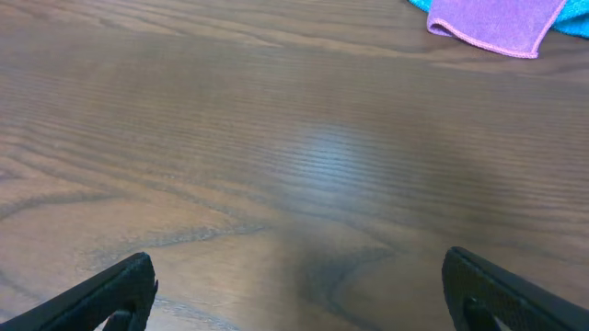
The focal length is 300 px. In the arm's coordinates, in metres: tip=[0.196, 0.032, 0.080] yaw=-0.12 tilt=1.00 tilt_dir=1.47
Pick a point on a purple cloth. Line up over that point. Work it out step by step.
Purple cloth: pixel (503, 26)
Going straight down, the gripper lands at: (294, 309)
Error right in the image ≈ 0.191 m
Error up in the image ≈ 0.231 m
Image right, in the arm's axes = (cos(yaw), sin(yaw)) = (cos(-0.12), sin(-0.12)) = (0.993, -0.120)
Image up, in the arm's axes = (-sin(yaw), cos(yaw)) = (0.120, 0.993)
Move = error right × image right + error up × image up = 0.191 × (0.993, -0.120) + 0.231 × (0.120, 0.993) = (0.217, 0.206) m
Target = tip + move = (0.196, 0.032) + (0.217, 0.206) = (0.413, 0.238) m
Distance to move = √(0.217² + 0.206²) = 0.299 m
Lined up already (within 0.02 m)? 0.299 ≥ 0.02, so no
